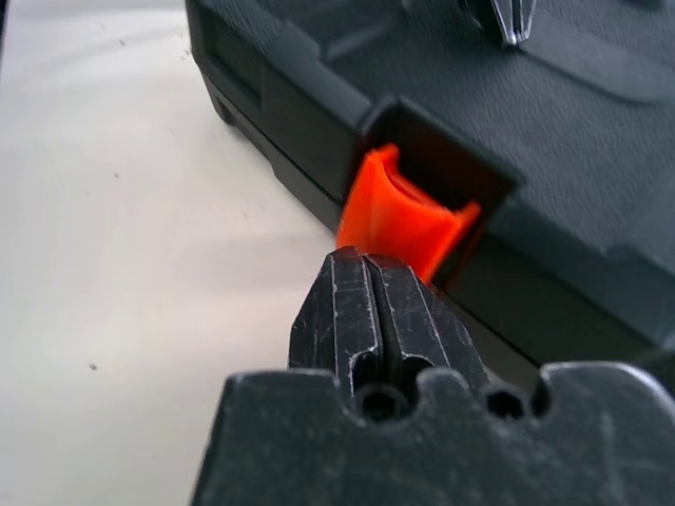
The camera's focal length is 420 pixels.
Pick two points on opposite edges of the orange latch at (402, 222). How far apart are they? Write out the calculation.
Actual size ≈ 3.0 cm
Opposite edges: (352, 186), (447, 254)
Size in the image = √((447 - 352)² + (254 - 186)²) = 117 px
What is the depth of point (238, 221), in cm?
15.8
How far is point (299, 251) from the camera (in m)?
0.151
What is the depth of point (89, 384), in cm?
12.5
